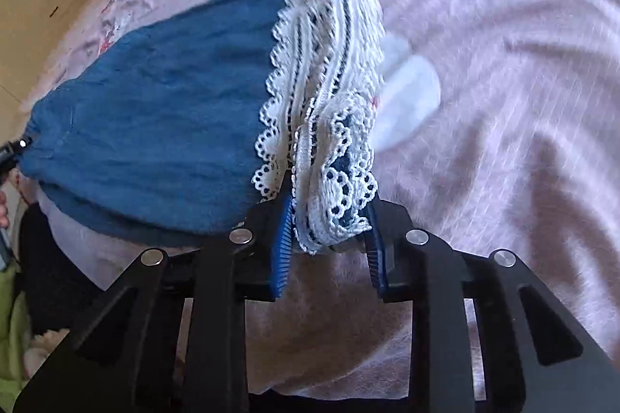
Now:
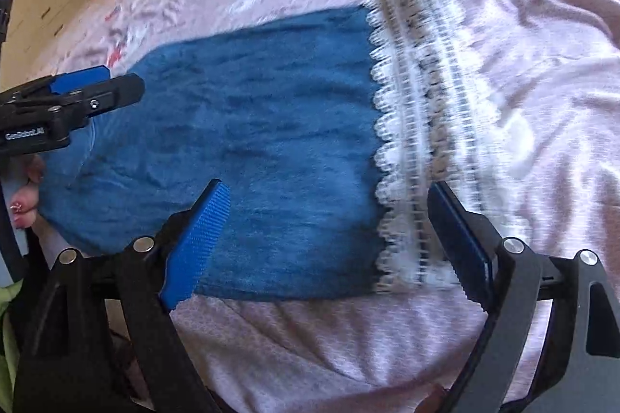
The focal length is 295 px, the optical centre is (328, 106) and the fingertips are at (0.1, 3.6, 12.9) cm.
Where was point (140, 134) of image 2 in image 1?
[107, 109]
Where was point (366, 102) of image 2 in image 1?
[266, 61]
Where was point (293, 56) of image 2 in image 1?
[218, 26]
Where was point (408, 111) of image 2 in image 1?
[297, 66]
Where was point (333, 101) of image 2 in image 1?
[240, 64]
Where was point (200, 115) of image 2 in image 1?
[147, 88]
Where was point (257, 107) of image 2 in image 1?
[184, 76]
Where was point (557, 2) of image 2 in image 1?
out of view
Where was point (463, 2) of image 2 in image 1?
out of view
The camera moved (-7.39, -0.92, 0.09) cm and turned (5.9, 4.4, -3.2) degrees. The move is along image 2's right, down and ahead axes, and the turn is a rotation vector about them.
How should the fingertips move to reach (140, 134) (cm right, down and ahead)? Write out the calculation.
In image 1: (107, 109)
Lens distortion: too large to triangulate
Estimated depth ≈ 20.9 cm
Right of the camera ≈ -15.6 cm
Down from the camera ≈ 2.3 cm
Offset = (right, down, depth) − fingertips = (-15.6, 2.3, 20.9) − (0.1, 3.6, 12.9) = (-15.7, -1.3, 8.0) cm
If I closed now, would that point be between the fingertips? no
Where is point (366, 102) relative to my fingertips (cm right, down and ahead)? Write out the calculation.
In image 1: (266, 61)
Lens distortion: small
With the camera's turn undone = (266, 61) rotated by (-5.9, -4.4, 3.2) degrees = (245, 87)
Disparity in x = 245 − 366 = -121 px
Pixels from centre = 245 − 328 = -83 px
Depth = (focal length × move right − pixels from centre × move ahead) ÷ disparity = (295 × (-7.39) − (-83) × 0.09) ÷ (-121) = (-2180.05 − (-7.47)) ÷ (-121) = -2172.58 ÷ (-121) = 18.0 cm
Right of the camera = (x − centre x) × depth ÷ focal length = (366 − 328) × 18.0 ÷ 295 = 2.3 cm
Down from the camera = (y − centre y) × depth ÷ focal length = (102 − 106) × 18.0 ÷ 295 = -0.2 cm
Offset = (right, down, depth) − fingertips = (2.3, -0.2, 18.0) − (0.1, 3.6, 12.9) = (2.2, -3.8, 5.1) cm
If I closed now, would that point be between the fingertips? no
